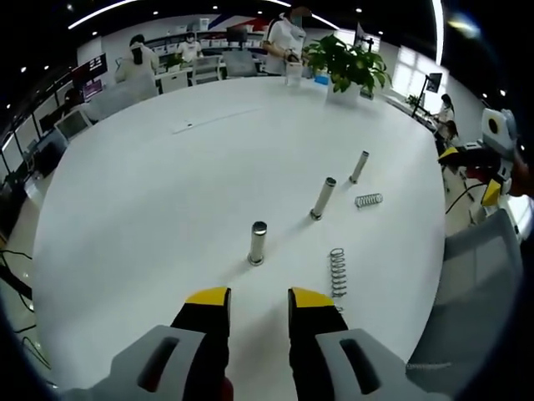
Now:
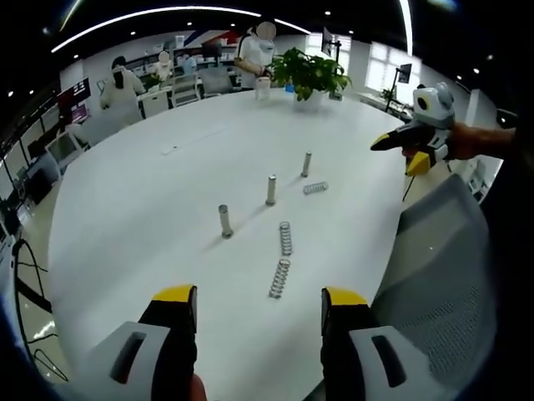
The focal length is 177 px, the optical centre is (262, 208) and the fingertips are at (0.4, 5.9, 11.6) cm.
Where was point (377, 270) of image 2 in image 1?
[425, 308]
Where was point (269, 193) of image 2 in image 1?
[320, 203]
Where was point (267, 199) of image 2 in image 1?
[313, 209]
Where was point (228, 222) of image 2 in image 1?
[262, 244]
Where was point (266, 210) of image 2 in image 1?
[310, 224]
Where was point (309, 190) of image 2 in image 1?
[361, 202]
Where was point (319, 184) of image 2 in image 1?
[372, 195]
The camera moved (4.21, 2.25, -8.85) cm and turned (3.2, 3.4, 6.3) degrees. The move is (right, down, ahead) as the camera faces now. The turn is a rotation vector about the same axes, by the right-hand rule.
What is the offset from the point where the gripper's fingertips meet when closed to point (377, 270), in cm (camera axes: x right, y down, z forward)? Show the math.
Match in image 1: (425, 308)
Lens distortion: too large to triangulate
Depth ~ 21.8 cm
Right of the camera ~ 17.6 cm
Down from the camera ~ 9.5 cm
Offset = (right, down, depth) - fingertips = (17.6, 9.5, 21.8) - (0.4, 5.9, 11.6) = (17.2, 3.6, 10.2) cm
Between the fingers? no
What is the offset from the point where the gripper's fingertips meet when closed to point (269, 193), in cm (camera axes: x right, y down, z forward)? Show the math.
Match in image 1: (320, 203)
Lens distortion: small
Without the rotation = (320, 203) rotated by (-3.2, -3.4, -6.3) degrees = (308, 207)
Parallax in x = 308 - 269 = 39 px
Pixels from centre = 308 - 262 = 46 px
Depth = (focal length * move right - pixels from centre * move ahead) / parallax = (177 * 4.21 - 46 * (-8.85)) / 39 = (745.17 - (-407.1)) / 39 = 1152.27 / 39 = 29.5 cm
Right of the camera = (x - centre x) * depth / focal length = (269 - 262) * 29.5 / 177 = 1.2 cm
Down from the camera = (y - centre y) * depth / focal length = (193 - 208) * 29.5 / 177 = -2.5 cm
Offset = (right, down, depth) - fingertips = (1.2, -2.5, 29.5) - (0.4, 5.9, 11.6) = (0.8, -8.4, 17.9) cm
Between the fingers? no
